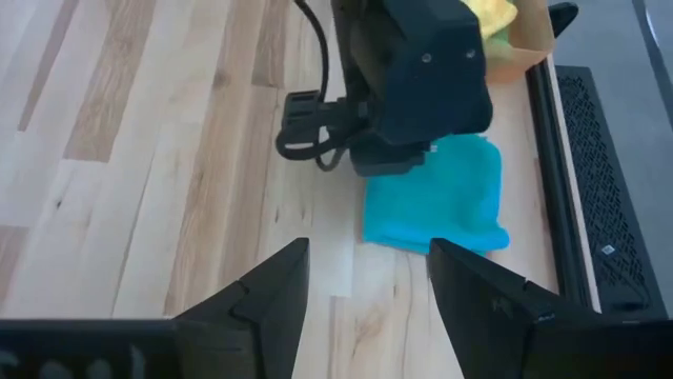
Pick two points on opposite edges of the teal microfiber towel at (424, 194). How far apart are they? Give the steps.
Real span ≈ 14.9 cm
Edge pixels: (366, 194), (500, 194)
Span in the image = 500 − 366 = 134 px
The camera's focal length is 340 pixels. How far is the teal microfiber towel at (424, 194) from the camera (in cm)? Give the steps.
Distance from the camera = focal length × real span / span in the image = 340 × 14.9 / 134 = 37.8 cm
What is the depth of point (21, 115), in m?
0.358
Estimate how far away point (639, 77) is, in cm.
166.8
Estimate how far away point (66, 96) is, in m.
0.372
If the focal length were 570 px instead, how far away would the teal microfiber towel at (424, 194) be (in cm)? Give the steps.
Distance from the camera = focal length × real span / span in the image = 570 × 14.9 / 134 = 63.4 cm
